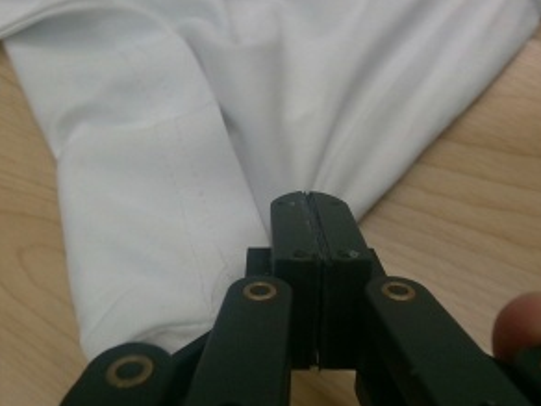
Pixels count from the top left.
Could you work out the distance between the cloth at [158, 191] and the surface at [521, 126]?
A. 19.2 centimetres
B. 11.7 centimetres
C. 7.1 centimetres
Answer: B.
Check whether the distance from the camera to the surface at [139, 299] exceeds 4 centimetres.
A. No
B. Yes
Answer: B.
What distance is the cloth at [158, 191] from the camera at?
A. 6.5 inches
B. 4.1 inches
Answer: B.
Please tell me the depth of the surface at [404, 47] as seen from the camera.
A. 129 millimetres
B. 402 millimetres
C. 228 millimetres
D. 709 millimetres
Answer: A.
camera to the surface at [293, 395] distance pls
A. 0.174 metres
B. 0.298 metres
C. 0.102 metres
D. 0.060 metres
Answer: C.
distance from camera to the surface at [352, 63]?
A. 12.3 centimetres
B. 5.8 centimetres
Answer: A.
